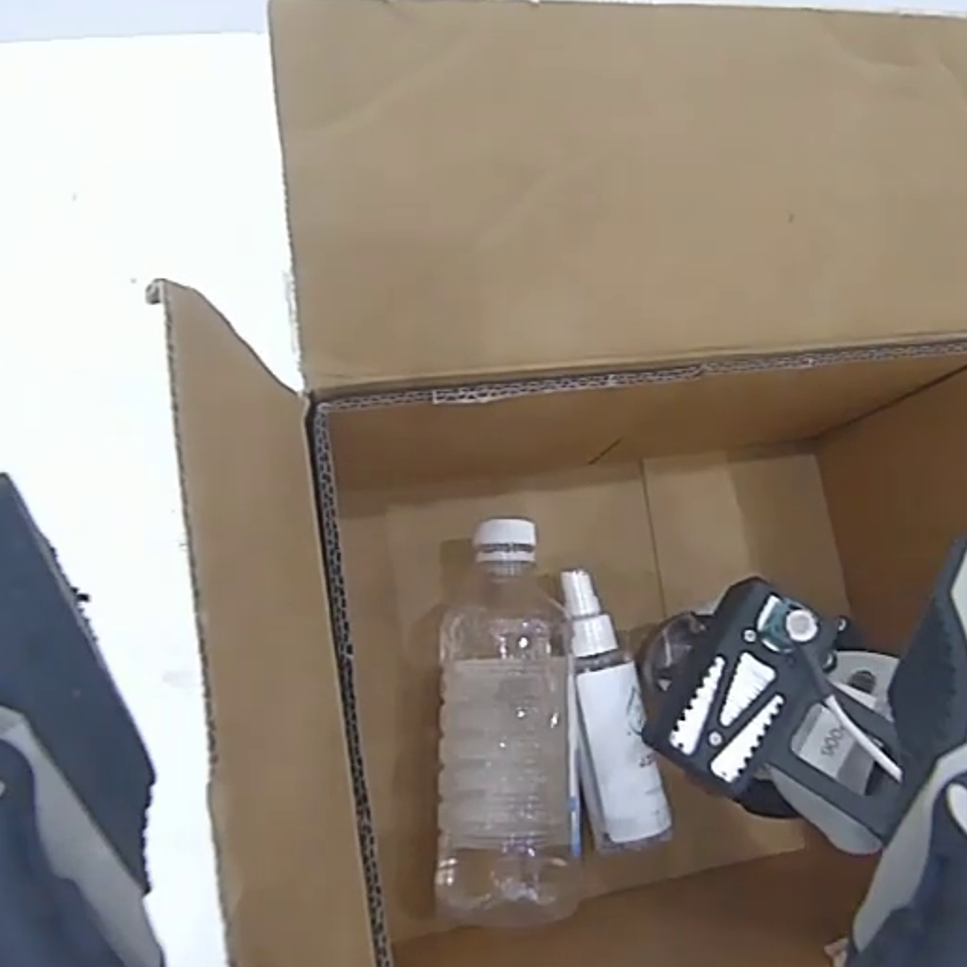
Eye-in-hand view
What's the straight distance from the bottle at (507,642) over to the cardboard box at (698,290)?
[a] 182 millimeters
[b] 331 millimeters

a

I'd like the real length of the bottle at (507,642), please.
[a] 853 millimeters
[b] 395 millimeters
[c] 183 millimeters

c

narrower than 30 millimeters, the bottle at (507,642)?
[a] Yes
[b] No

b

What depth would a depth sensor at the camera report for the bottle at (507,642)?
[a] 830 millimeters
[b] 416 millimeters
[c] 105 millimeters
[d] 209 millimeters

b

For this image, determine the depth of the cardboard box.
[a] 324 millimeters
[b] 133 millimeters
[c] 208 millimeters
[d] 506 millimeters

a

